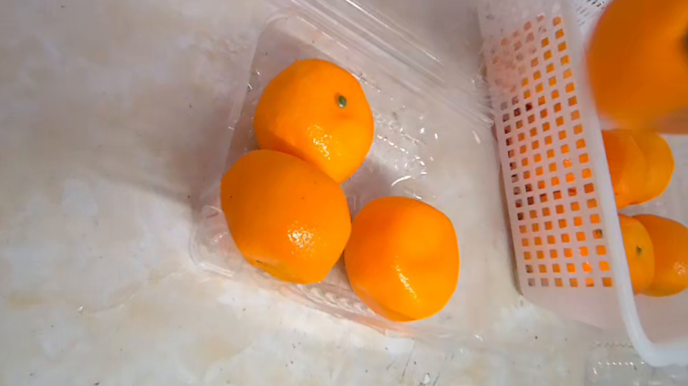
Q: Which side of the white basket near <554, 165> do I nudge, left or right, so it ends up farther from the middle of the image?
A: left
Q: Sorting the image centre and the white basket near <554, 165> by x descending, which comes first, the centre or the object?
A: the object
